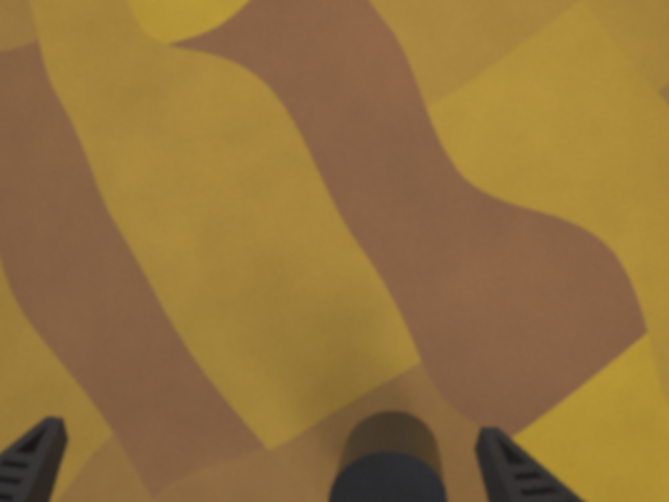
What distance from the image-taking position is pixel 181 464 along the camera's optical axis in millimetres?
181

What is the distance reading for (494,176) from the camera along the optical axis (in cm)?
17.2

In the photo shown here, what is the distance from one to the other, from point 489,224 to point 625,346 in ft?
0.172

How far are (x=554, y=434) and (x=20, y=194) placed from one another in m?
0.177

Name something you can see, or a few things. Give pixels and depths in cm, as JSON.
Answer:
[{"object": "cylinder", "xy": [389, 488], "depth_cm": 13.7}]

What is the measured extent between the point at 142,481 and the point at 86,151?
10.2 cm

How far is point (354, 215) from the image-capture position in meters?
0.176

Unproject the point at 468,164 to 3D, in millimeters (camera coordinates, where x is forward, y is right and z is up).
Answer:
(173, 37, 24)

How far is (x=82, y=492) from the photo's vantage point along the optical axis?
0.605ft

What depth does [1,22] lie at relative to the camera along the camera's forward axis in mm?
189

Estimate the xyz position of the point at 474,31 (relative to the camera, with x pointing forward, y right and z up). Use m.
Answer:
(0.173, 0.040, 0.062)

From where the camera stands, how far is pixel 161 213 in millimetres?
182

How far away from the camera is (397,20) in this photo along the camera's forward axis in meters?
0.175

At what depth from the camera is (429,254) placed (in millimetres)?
174
